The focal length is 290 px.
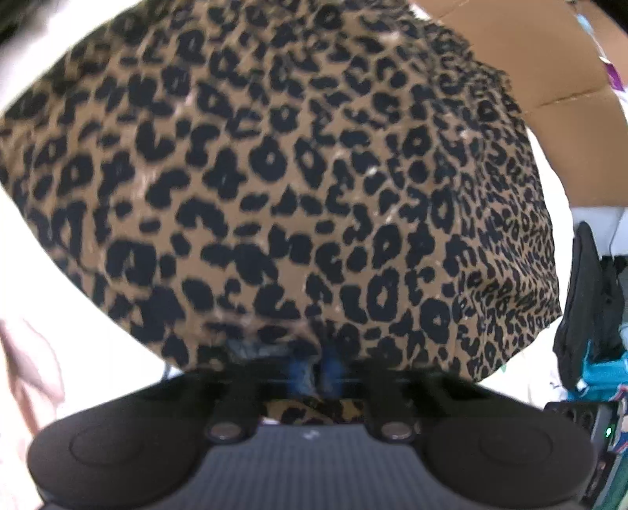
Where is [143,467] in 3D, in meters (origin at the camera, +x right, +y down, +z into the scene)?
(-0.035, 0.042, 0.041)

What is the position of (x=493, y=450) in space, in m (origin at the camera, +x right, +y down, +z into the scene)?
(0.039, 0.040, 0.044)

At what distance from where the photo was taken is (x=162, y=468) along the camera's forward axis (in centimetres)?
4.3

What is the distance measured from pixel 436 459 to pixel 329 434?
0.083ft

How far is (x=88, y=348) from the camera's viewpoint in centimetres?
14.4

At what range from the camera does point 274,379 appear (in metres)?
0.087

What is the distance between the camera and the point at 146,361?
0.504 ft

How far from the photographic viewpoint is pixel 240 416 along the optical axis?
64 mm

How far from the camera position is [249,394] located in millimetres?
73

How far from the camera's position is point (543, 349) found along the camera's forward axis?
25.8 cm

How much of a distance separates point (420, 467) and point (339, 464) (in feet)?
0.056

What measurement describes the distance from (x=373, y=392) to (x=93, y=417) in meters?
0.079

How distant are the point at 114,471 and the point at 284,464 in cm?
3.7

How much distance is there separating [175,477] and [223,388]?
0.118ft

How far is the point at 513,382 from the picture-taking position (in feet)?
0.795

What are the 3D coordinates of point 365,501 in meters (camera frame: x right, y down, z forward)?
(0.009, 0.043, 0.040)

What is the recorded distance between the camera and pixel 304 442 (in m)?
0.057

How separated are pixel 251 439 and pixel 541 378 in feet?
1.222
